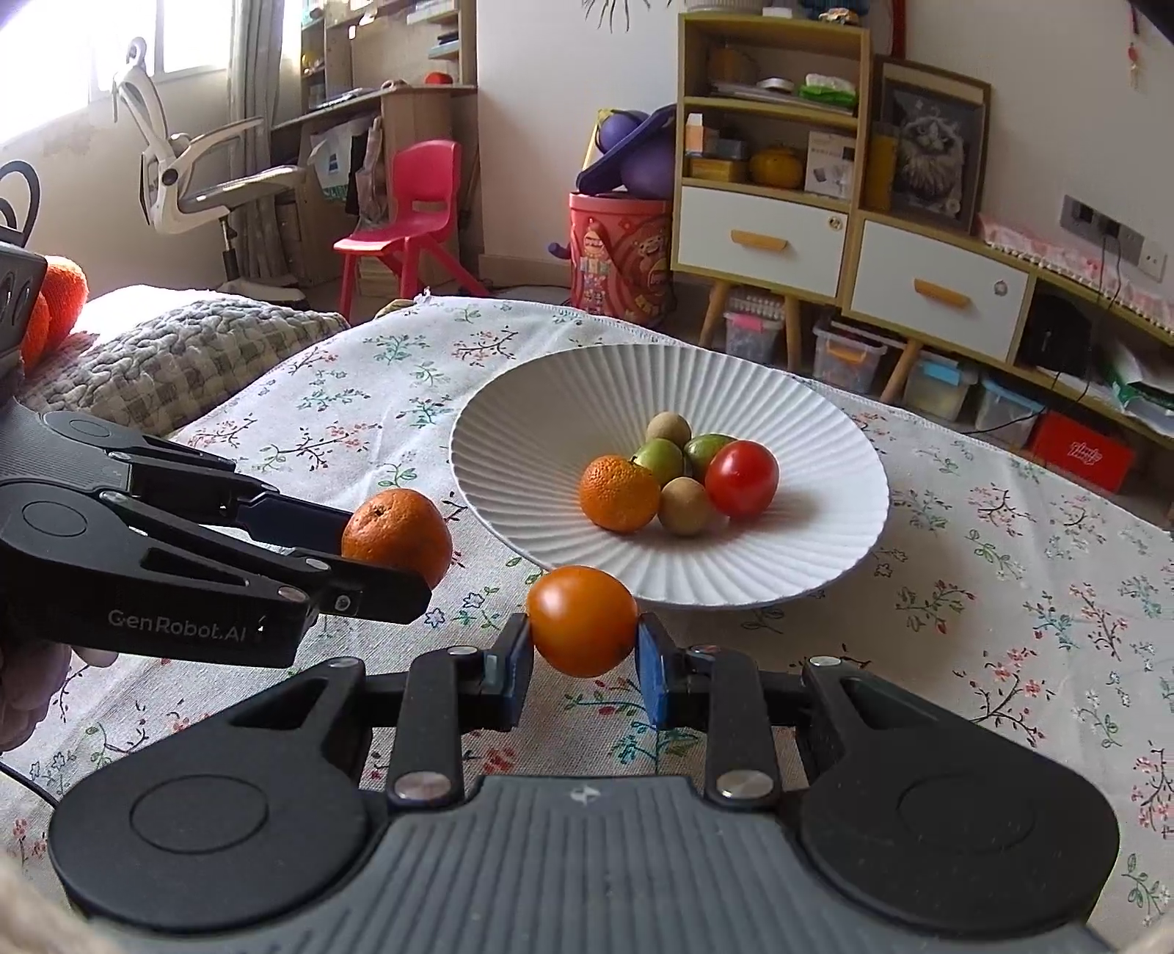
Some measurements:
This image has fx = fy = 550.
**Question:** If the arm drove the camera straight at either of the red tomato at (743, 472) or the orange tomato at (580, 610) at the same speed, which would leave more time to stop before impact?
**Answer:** the red tomato

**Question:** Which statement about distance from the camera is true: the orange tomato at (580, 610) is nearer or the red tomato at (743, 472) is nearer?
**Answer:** the orange tomato is nearer

